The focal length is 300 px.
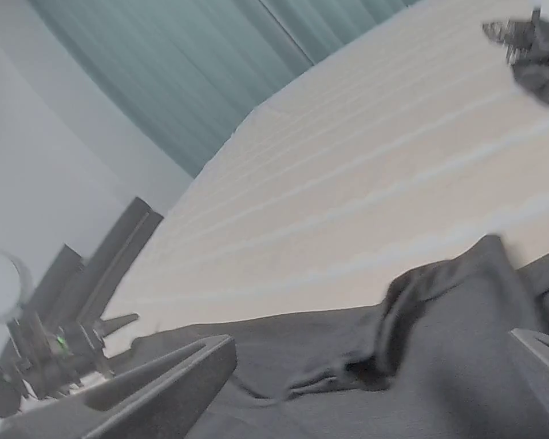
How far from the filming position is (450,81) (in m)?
0.303

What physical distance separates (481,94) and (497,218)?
0.172 m

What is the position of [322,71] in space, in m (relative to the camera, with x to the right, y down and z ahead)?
(0.151, -0.530, 0.987)

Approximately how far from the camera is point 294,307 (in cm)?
26.8

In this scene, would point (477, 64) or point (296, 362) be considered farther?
point (477, 64)

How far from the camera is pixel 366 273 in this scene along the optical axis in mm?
224

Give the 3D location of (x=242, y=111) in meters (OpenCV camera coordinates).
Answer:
(-0.239, -0.724, 1.988)

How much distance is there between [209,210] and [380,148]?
0.498 m

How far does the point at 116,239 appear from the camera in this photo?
2281 mm

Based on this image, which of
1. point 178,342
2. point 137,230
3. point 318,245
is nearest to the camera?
point 318,245

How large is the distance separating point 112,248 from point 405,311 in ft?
8.112

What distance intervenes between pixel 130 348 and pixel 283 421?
437 mm

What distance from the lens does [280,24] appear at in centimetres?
142.4

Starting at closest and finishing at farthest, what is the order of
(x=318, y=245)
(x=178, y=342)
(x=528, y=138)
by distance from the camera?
(x=528, y=138) → (x=318, y=245) → (x=178, y=342)

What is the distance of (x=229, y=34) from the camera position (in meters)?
1.587

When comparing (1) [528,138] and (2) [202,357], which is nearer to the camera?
(2) [202,357]

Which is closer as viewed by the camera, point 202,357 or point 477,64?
point 202,357

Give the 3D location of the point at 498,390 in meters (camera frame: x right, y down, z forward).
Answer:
(0.094, 0.082, 0.099)

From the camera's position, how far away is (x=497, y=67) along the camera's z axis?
0.812 ft

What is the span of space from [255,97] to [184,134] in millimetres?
814

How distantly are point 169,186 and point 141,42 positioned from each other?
1187 millimetres

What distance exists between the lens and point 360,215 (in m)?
0.276

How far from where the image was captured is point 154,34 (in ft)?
5.800
